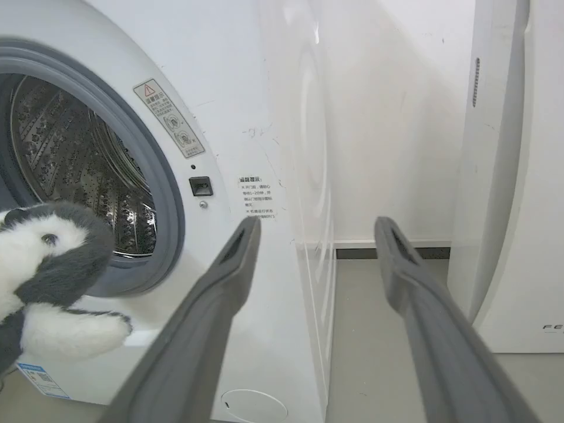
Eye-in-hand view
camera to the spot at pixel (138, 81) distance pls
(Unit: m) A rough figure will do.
0.29 metres
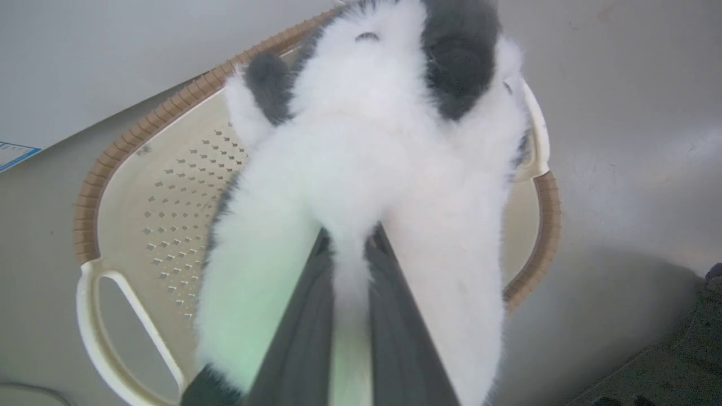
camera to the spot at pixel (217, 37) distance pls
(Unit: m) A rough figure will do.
0.28 metres
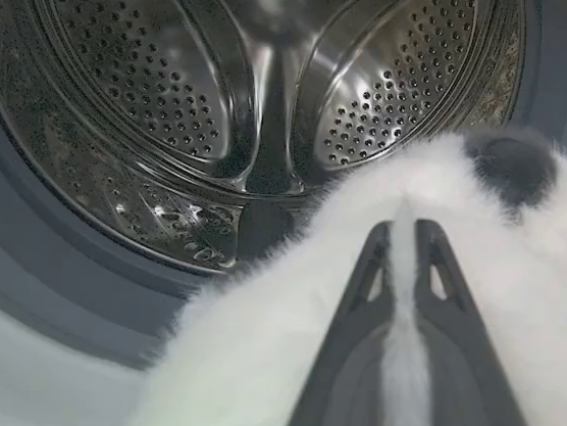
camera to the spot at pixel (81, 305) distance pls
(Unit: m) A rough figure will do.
0.29 metres
